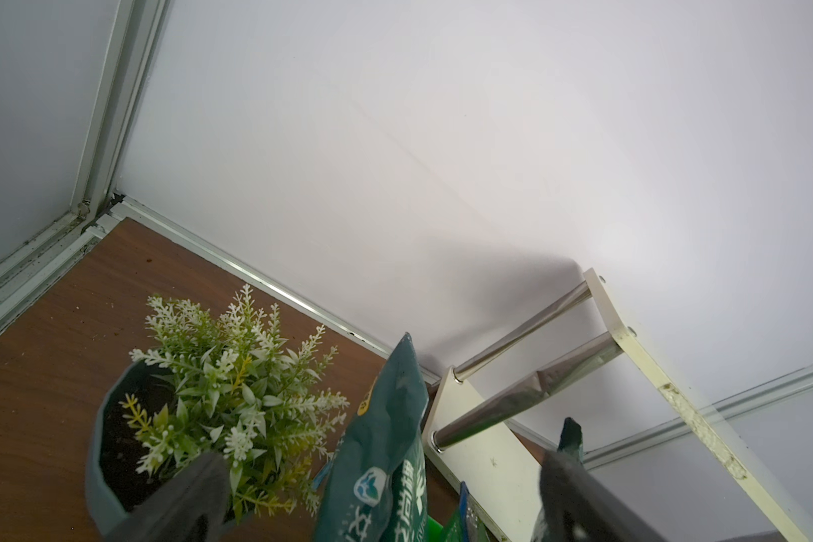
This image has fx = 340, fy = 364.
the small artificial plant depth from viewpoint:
21.2cm
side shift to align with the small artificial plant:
left 8.3cm
